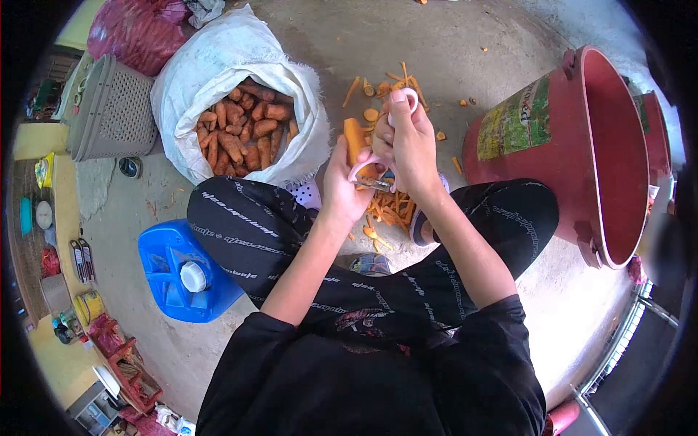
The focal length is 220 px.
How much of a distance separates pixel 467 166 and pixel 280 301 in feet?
2.101

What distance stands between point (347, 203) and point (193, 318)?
503 millimetres

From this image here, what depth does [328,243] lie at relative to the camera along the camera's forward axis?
30.5cm

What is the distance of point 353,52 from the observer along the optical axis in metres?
0.625

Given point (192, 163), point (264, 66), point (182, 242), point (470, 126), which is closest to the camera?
point (182, 242)

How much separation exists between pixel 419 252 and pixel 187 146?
82.1cm

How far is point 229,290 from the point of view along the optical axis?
1.621 feet

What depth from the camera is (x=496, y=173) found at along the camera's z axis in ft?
1.497

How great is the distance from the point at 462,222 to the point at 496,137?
1.124ft

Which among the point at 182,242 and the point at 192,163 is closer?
the point at 182,242

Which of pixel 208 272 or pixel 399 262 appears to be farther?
pixel 399 262

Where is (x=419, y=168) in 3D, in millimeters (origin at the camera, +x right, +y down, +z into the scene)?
(76, -55, 231)

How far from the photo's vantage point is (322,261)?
31.2 cm

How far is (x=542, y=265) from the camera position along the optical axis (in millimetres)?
707

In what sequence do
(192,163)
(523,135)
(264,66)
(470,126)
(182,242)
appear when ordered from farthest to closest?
(470,126) > (192,163) > (264,66) > (182,242) > (523,135)

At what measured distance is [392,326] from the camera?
0.332m

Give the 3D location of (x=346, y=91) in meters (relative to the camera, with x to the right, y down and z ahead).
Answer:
(-0.013, -0.421, 0.654)

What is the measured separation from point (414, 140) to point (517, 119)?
320 millimetres

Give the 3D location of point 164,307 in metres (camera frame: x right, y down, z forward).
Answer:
(-0.529, 0.253, 0.433)

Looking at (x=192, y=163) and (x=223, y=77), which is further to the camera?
(x=192, y=163)

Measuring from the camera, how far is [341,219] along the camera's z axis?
29.9 centimetres

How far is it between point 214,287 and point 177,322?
789 mm

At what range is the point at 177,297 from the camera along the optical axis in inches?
16.58
